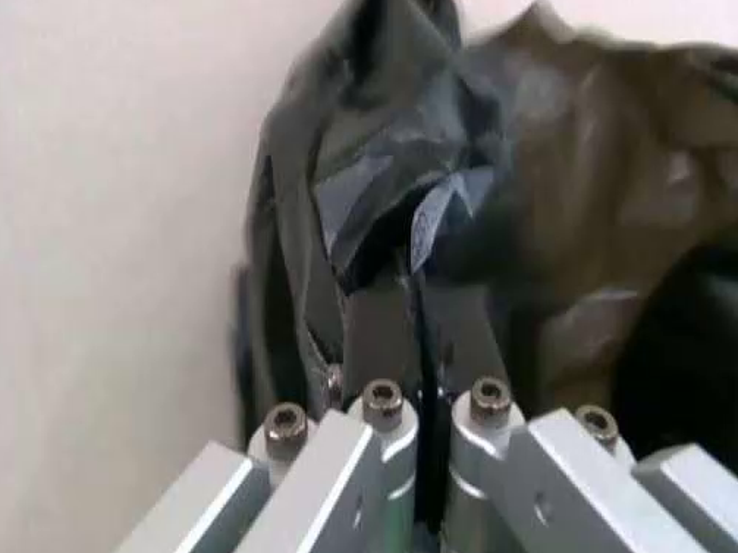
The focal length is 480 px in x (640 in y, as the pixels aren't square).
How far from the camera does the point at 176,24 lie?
284 millimetres

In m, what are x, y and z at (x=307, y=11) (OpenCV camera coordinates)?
(-0.040, -0.133, 0.314)

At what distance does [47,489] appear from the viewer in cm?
33.9

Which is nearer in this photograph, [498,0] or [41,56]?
[41,56]

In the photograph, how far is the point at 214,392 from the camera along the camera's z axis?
37.4cm

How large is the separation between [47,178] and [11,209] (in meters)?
0.025

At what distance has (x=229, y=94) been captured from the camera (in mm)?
309

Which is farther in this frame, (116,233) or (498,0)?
(498,0)

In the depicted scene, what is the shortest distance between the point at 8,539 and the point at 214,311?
0.193 metres

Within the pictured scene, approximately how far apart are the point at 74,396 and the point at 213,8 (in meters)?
0.221

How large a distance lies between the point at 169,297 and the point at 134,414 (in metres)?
0.076

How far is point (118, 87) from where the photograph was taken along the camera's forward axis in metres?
0.281

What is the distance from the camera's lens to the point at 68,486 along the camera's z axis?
1.134ft

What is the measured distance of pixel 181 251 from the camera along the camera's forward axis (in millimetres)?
328

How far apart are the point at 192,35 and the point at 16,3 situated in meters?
0.090

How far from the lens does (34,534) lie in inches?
13.62

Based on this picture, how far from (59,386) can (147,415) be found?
2.40 inches

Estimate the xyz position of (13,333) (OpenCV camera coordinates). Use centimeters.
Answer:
(-22.7, 2.8, 29.9)

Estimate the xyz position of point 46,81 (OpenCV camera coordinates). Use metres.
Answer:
(-0.183, -0.083, 0.266)

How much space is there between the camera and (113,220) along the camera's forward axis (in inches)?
11.93
